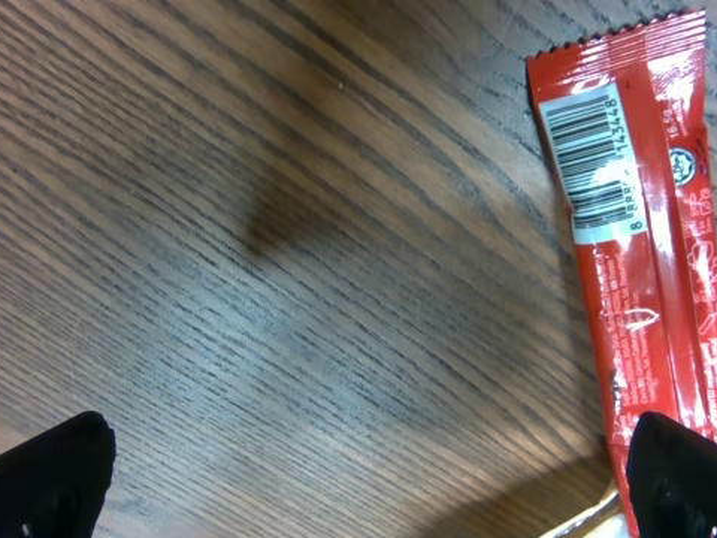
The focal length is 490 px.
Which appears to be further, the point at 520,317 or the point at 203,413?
the point at 203,413

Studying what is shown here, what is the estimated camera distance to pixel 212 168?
0.119 metres

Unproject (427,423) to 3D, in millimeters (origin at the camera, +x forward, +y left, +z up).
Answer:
(141, -20, -45)

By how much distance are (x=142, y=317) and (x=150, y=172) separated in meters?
0.042

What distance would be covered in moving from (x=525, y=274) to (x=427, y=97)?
0.162ft

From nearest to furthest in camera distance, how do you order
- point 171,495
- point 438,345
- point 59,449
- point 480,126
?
1. point 59,449
2. point 480,126
3. point 438,345
4. point 171,495

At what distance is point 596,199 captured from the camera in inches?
4.17

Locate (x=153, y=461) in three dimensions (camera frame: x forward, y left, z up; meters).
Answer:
(0.157, 0.067, -0.063)

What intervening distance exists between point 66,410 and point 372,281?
0.108m

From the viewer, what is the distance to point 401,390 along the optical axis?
0.453 feet

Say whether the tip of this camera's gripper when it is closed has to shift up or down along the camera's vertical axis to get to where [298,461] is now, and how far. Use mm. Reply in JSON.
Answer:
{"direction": "down", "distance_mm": 26}

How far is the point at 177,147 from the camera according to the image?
0.118 metres

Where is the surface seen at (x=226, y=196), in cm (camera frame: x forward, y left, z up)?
(12.1, 3.3, 1.8)

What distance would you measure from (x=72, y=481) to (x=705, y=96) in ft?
0.477

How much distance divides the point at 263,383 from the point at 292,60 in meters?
0.088

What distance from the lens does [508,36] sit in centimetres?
10.2

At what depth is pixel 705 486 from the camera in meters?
0.068

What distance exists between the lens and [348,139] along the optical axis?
113mm

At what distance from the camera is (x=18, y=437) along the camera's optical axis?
0.159 meters

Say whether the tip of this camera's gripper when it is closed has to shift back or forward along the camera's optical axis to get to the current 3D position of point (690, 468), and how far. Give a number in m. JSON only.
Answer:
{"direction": "back", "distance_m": 0.023}

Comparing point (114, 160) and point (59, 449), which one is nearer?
point (59, 449)

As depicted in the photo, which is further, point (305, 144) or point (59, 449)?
point (305, 144)

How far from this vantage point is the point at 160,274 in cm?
13.1

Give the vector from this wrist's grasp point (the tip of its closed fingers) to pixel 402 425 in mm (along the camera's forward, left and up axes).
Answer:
(47, -13, -12)

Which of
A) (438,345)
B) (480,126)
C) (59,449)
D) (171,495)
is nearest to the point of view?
(59,449)

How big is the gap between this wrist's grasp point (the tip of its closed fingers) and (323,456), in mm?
61

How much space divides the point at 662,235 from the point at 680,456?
5.1 cm
